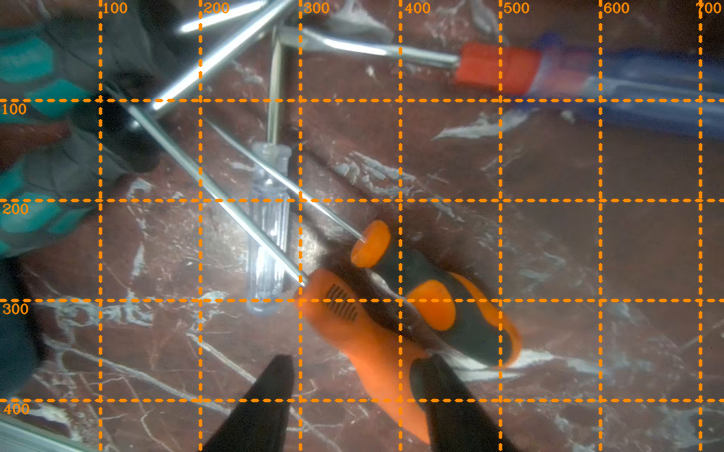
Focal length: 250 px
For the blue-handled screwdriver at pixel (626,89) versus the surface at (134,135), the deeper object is the surface at (134,135).
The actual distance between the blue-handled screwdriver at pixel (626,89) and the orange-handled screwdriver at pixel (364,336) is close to 0.118 m.
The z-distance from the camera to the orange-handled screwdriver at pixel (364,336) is 0.108 m.
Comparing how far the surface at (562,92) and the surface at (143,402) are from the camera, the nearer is the surface at (562,92).
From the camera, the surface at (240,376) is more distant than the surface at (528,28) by 0.069 m.
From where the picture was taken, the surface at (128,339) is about 0.159 m away.
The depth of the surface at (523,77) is 0.079 m.
